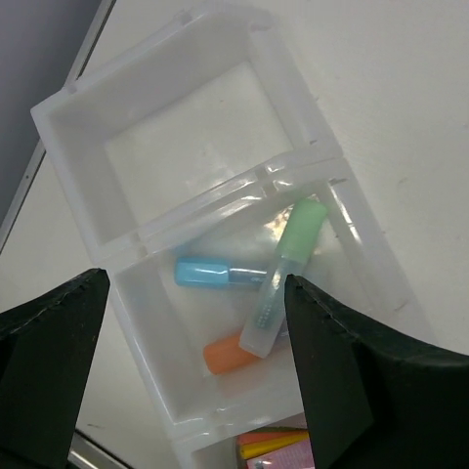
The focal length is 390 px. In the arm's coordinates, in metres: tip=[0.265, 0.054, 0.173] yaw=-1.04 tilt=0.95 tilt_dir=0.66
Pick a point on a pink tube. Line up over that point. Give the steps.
Pink tube: at (282, 451)
Where the gripper would land: (238, 270)
Error right in the image ≈ 0.033 m
Error up in the image ≈ -0.121 m
Image right, in the arm's axes = (cos(yaw), sin(yaw)) = (cos(-1.04), sin(-1.04)) = (0.506, -0.862)
Image up, in the arm's axes = (-sin(yaw), cos(yaw)) = (0.862, 0.506)
Move = error right * image right + error up * image up = 0.033 * (0.506, -0.862) + (-0.121) * (0.862, 0.506) = (-0.088, -0.090) m
New position = tip + move = (0.265, 0.054) + (-0.088, -0.090) = (0.177, -0.036) m
Length of the move = sqrt((-0.088)^2 + (-0.090)^2) = 0.126 m
Already lined up (within 0.02 m)? 0.126 >= 0.02, so no
